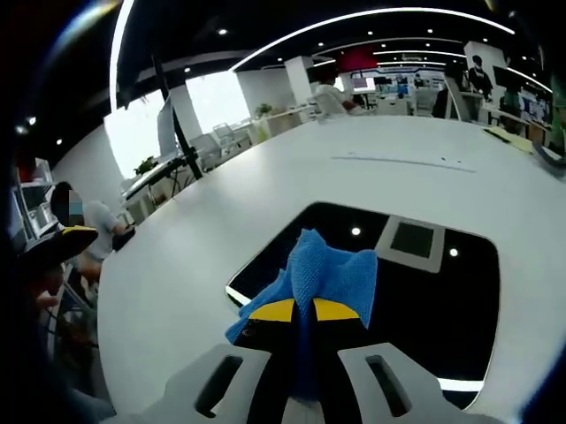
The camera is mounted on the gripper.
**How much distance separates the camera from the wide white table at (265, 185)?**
0.353m

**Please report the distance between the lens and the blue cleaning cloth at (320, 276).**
0.119m

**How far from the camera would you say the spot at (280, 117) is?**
3.478m

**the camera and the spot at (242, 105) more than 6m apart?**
No

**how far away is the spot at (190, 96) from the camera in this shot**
3.379m

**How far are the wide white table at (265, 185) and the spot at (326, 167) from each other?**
0.123m

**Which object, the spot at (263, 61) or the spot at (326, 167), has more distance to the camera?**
The spot at (263, 61)

